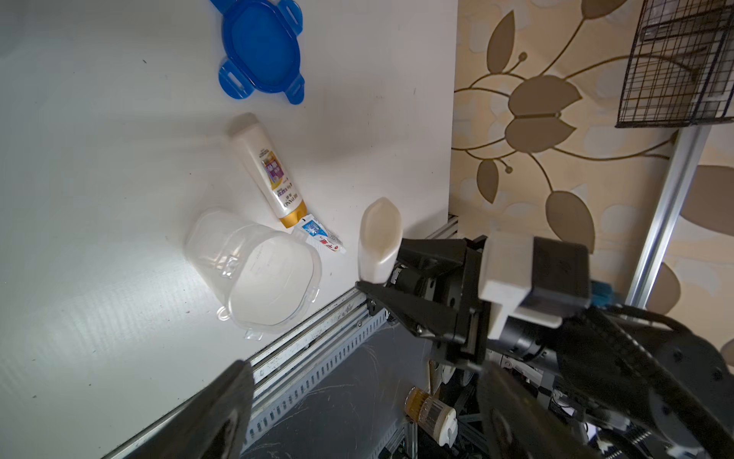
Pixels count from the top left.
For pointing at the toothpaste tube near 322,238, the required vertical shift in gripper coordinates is down.
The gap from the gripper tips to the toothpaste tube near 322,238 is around 31 centimeters.
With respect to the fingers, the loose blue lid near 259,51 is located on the left.
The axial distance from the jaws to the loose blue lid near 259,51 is 27 centimeters.
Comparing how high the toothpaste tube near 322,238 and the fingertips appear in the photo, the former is higher.
